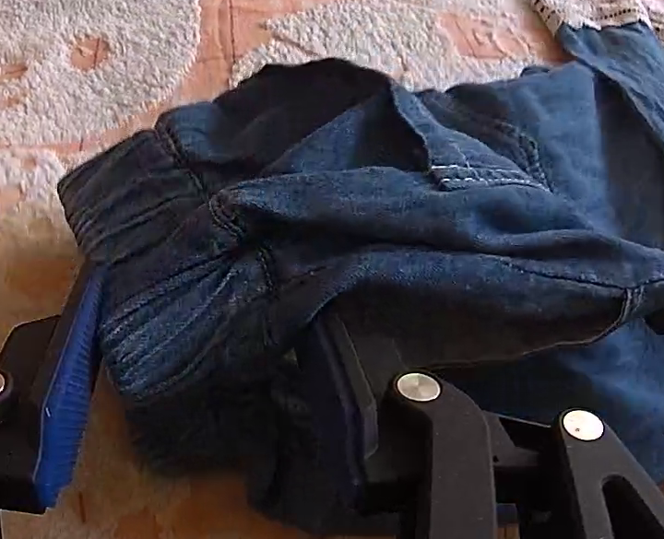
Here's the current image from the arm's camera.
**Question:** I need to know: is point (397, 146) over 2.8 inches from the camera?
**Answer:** yes

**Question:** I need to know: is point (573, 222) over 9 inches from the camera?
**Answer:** no

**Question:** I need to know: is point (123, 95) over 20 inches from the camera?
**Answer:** no

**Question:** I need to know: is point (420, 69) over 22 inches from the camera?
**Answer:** no

